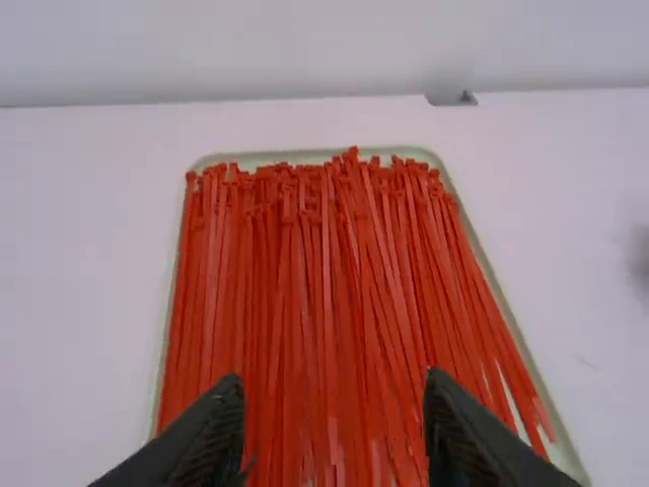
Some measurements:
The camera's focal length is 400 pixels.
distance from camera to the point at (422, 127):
479 mm.
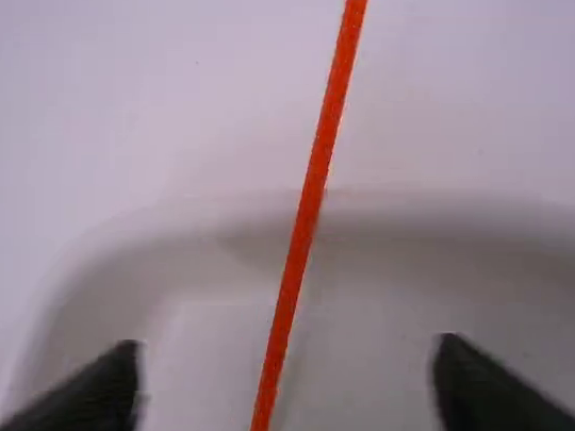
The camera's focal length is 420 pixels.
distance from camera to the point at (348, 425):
133 mm.
